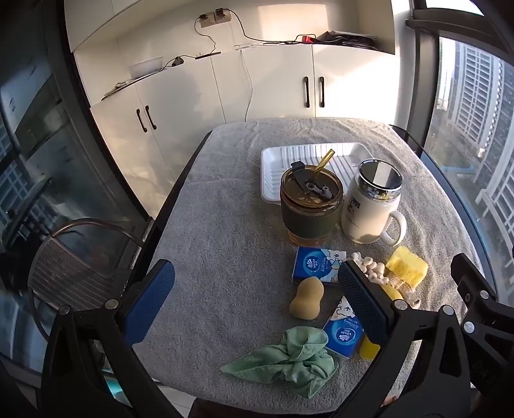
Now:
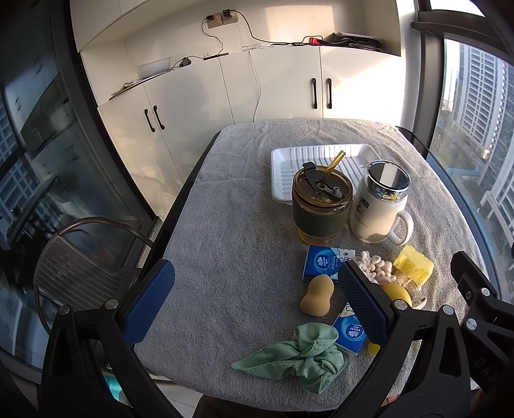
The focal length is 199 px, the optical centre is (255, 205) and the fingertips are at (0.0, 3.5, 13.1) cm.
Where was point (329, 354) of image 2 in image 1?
[318, 359]
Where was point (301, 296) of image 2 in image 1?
[291, 299]
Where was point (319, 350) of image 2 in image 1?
[308, 355]
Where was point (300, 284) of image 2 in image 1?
[289, 286]
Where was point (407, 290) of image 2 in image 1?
[400, 292]
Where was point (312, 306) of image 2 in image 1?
[301, 310]
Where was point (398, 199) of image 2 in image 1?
[391, 199]
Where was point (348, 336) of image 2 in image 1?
[339, 340]
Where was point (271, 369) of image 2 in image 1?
[260, 373]
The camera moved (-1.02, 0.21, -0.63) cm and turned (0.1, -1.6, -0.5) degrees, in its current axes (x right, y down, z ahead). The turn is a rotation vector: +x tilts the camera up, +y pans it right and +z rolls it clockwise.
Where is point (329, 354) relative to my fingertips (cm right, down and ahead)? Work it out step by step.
In image 1: (318, 359)
Lens distortion: too large to triangulate
Depth ≈ 16.6 cm
Right of the camera ≈ 8.4 cm
Down from the camera ≈ 16.9 cm
Offset = (right, down, depth) − fingertips = (8.4, 16.9, 16.6) − (0.0, 3.5, 13.1) = (8.4, 13.4, 3.5) cm
If I closed now, would that point be between the fingertips? no
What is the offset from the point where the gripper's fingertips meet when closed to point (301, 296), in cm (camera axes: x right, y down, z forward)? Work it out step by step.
In image 1: (291, 299)
Lens distortion: small
Without the rotation = (291, 299) rotated by (-0.1, 1.6, 0.5) degrees = (296, 300)
Shift in x = 296 − 301 = -5 px, too small to triangulate
Depth ≈ 25.9 cm
Right of the camera ≈ 6.7 cm
Down from the camera ≈ 13.1 cm
Offset = (right, down, depth) − fingertips = (6.7, 13.1, 25.9) − (0.0, 3.5, 13.1) = (6.7, 9.6, 12.8) cm
If I closed now, would that point be between the fingertips? no
